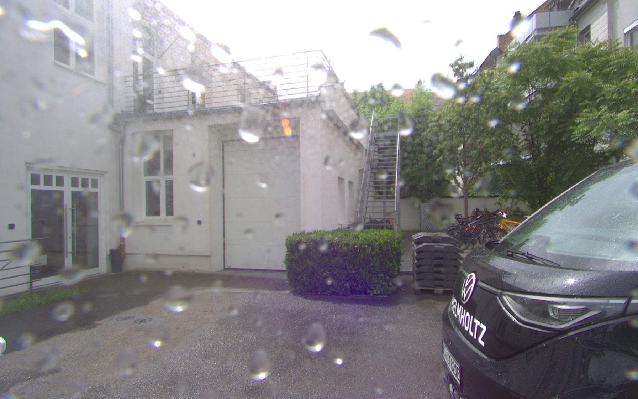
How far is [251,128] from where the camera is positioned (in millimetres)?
9258

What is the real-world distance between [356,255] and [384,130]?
1423cm

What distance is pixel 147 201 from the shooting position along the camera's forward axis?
9.91 m

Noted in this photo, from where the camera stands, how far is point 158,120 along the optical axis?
9312mm

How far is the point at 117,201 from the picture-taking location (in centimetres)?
951

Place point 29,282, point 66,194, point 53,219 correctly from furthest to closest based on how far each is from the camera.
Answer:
point 53,219, point 66,194, point 29,282

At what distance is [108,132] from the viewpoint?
30.5 feet

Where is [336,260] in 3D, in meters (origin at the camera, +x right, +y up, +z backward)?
(0.30, -0.98, -5.85)

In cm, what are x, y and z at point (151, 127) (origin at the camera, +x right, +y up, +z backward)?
(-449, 186, -936)

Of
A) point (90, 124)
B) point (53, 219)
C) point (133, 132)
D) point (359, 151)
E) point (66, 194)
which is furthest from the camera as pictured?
point (359, 151)

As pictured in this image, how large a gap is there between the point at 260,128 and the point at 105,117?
13.5ft

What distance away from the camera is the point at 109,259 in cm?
921

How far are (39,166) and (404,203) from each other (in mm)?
15426

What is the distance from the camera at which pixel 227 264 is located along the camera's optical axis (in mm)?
9487

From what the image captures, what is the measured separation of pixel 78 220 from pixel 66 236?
2.16m

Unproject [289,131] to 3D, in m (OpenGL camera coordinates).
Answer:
(-0.74, 1.69, -9.02)

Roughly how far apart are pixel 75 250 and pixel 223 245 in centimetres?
341

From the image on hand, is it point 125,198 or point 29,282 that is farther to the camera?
point 125,198

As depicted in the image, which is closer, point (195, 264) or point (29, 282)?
point (29, 282)

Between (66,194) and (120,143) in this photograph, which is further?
(120,143)

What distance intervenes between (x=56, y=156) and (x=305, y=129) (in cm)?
570

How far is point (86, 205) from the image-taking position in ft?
31.6

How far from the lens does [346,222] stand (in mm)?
10970
